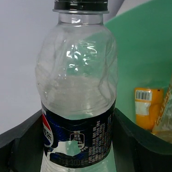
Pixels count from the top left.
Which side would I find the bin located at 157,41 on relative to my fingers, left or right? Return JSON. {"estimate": "right"}
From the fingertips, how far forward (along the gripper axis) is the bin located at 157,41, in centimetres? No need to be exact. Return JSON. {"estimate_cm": 16}
